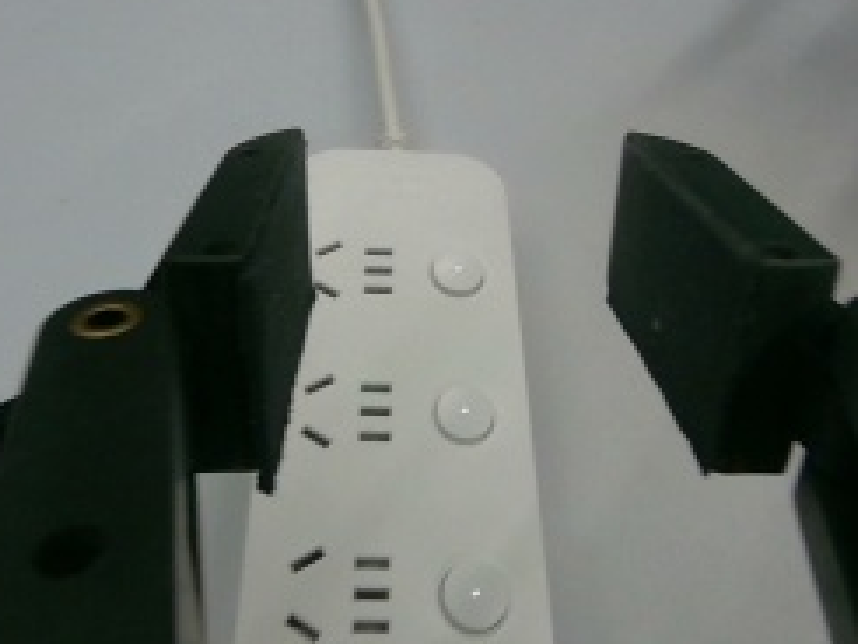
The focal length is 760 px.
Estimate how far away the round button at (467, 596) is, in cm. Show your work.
Actual span ≈ 1.5 cm
Endpoints: (443, 596), (509, 596)
Apparent span = 509 - 443 = 66 px
Depth = focal length · actual span / apparent span = 760 · 1.5 / 66 = 17.3 cm
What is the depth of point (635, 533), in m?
0.206
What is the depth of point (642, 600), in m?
0.196
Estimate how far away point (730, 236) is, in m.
0.082
